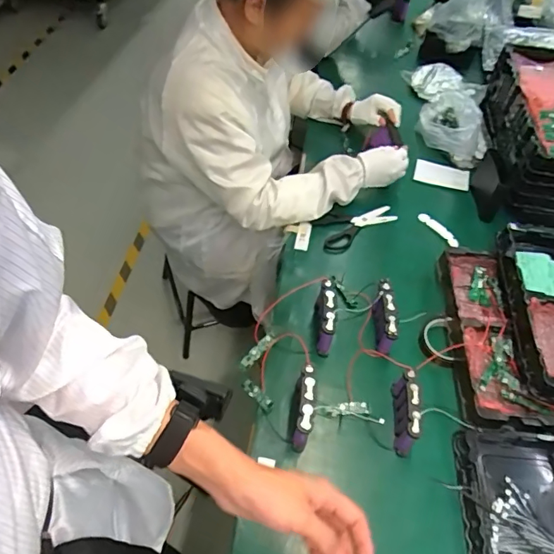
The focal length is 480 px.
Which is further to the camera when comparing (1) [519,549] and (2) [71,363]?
(1) [519,549]

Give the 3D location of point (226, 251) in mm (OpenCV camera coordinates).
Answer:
(-134, -68, 1279)

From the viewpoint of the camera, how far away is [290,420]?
2.681 feet

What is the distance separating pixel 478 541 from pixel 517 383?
10.67 inches

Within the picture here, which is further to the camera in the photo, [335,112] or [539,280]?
[335,112]

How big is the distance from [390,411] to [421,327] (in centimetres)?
18.2

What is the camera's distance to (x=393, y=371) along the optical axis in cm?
86.2

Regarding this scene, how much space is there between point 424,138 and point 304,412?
2.930 feet

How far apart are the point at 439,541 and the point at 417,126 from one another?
103.2 cm

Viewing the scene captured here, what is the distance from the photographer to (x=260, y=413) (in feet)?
2.63

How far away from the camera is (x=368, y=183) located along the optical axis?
1.11 meters

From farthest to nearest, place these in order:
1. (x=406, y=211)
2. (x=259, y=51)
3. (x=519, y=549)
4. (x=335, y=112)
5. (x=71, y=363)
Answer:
(x=335, y=112) > (x=406, y=211) > (x=259, y=51) > (x=519, y=549) > (x=71, y=363)

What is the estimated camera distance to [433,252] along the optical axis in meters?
1.02

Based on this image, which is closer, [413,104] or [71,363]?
[71,363]

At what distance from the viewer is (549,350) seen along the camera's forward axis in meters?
0.83

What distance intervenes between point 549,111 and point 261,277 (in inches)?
31.49

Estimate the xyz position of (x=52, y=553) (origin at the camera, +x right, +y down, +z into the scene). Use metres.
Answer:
(-0.212, 0.262, 0.459)

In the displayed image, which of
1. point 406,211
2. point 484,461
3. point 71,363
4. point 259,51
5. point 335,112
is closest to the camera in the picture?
point 71,363

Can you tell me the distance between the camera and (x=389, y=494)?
76.4 centimetres

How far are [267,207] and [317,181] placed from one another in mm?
126

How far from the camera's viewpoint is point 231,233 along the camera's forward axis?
126.3 centimetres

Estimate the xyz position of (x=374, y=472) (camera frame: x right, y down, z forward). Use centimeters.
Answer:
(15.5, 31.1, 77.3)

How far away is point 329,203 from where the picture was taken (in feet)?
3.48
